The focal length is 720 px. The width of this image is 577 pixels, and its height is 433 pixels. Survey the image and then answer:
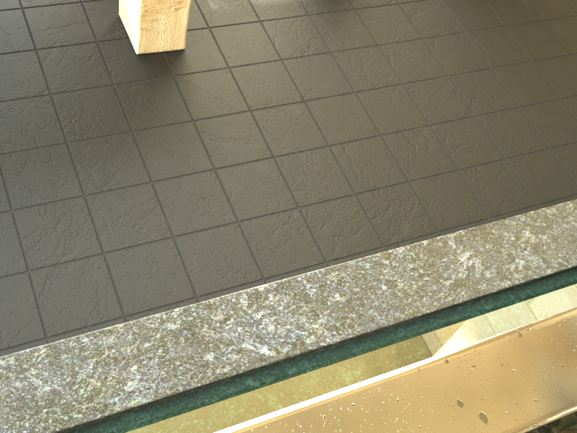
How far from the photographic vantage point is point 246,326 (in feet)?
4.61

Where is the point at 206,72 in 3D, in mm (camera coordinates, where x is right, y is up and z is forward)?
(-215, 375, 1880)

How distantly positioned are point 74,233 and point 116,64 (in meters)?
0.52

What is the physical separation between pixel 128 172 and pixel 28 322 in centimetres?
42

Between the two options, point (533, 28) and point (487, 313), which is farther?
point (533, 28)

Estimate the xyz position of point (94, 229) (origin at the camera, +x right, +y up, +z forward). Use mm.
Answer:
(-418, -27, 1544)

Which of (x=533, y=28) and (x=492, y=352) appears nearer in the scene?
(x=492, y=352)

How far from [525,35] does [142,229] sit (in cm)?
140

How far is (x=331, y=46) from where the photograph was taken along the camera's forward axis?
6.71ft

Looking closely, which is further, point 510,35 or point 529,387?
point 510,35

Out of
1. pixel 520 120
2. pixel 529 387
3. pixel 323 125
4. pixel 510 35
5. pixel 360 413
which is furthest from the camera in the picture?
pixel 510 35

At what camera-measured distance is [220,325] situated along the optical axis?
1.39m

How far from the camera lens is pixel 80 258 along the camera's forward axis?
1.50 m

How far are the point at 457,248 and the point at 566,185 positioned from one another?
0.49m

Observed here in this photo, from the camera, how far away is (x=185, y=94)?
182cm

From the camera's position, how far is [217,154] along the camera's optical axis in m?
1.74

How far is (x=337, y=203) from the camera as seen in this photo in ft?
5.68

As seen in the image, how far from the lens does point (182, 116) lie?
5.83ft

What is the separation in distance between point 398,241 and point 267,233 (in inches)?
12.4

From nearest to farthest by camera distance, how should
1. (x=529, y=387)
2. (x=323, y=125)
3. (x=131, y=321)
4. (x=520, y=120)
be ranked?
(x=529, y=387), (x=131, y=321), (x=323, y=125), (x=520, y=120)

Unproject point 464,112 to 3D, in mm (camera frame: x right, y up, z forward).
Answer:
(485, 286, 2013)

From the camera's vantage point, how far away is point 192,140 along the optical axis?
68.6 inches

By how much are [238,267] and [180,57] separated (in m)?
0.64
